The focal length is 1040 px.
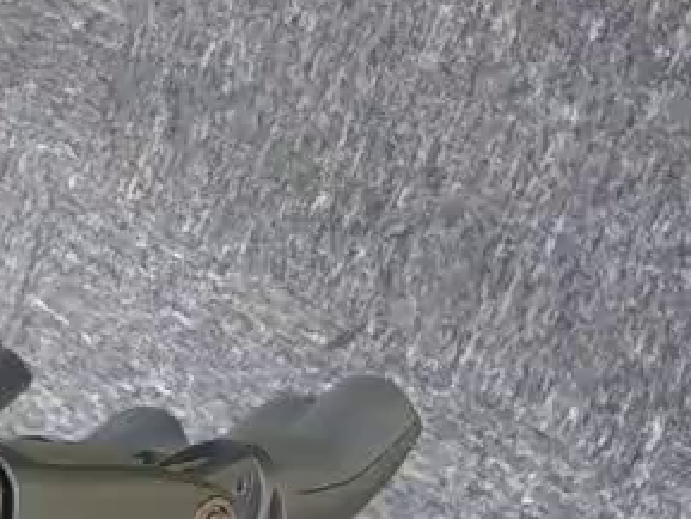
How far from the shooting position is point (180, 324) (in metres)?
0.835

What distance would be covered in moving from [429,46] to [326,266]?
175mm

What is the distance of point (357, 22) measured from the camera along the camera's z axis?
750 mm

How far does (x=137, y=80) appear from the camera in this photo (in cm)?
83.5

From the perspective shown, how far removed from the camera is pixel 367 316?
76.7 centimetres

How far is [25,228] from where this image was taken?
89.8 cm

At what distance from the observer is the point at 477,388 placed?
73.6 cm

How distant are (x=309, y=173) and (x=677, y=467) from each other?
302mm

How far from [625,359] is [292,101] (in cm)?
28.6

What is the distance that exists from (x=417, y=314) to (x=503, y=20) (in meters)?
0.209

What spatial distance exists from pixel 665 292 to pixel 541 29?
7.12 inches

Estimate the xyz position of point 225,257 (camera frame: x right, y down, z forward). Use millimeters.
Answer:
(-95, -2, 811)

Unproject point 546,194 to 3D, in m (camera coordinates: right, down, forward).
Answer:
(0.125, -0.044, 0.706)

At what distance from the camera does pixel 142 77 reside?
83.3 centimetres

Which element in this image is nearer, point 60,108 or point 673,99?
point 673,99

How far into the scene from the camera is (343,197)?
766 mm

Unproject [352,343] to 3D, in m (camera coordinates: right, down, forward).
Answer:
(0.002, 0.059, 0.773)

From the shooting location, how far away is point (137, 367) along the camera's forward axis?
85.4 centimetres

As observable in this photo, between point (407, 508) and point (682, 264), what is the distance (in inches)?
9.80

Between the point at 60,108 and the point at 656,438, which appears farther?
the point at 60,108
